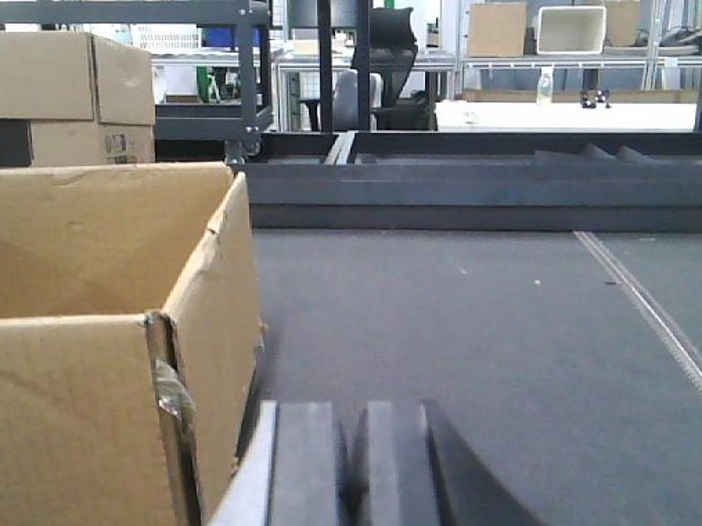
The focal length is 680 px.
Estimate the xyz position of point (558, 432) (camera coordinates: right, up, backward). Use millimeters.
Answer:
(174, -142, -579)

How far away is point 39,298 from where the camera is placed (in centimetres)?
64.8

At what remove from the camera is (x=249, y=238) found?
2.058 feet

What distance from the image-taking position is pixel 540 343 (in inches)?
28.49

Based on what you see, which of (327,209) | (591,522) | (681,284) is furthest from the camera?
(327,209)

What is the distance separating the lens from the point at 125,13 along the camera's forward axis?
1555mm

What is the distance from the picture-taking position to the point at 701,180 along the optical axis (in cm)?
102.7

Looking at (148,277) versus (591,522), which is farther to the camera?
(148,277)

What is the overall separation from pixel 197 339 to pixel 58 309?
1.079 ft

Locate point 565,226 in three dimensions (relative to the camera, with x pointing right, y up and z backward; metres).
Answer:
(0.326, 0.056, -1.049)

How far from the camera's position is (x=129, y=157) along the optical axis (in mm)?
1185

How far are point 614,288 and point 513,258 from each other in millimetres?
143

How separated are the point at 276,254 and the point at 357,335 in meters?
0.27

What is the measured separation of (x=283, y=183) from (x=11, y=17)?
3.019 feet

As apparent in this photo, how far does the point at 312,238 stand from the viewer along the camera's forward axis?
1.02 metres

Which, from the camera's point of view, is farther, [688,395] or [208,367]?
[688,395]

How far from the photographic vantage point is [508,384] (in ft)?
2.13

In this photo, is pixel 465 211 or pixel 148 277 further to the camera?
pixel 465 211

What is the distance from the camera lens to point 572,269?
35.68 inches

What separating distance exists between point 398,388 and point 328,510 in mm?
574

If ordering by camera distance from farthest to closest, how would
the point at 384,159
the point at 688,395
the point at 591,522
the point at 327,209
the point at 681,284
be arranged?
the point at 384,159
the point at 327,209
the point at 681,284
the point at 688,395
the point at 591,522

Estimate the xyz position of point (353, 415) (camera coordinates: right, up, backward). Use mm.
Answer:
(2, -134, -600)

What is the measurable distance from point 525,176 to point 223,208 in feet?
2.20
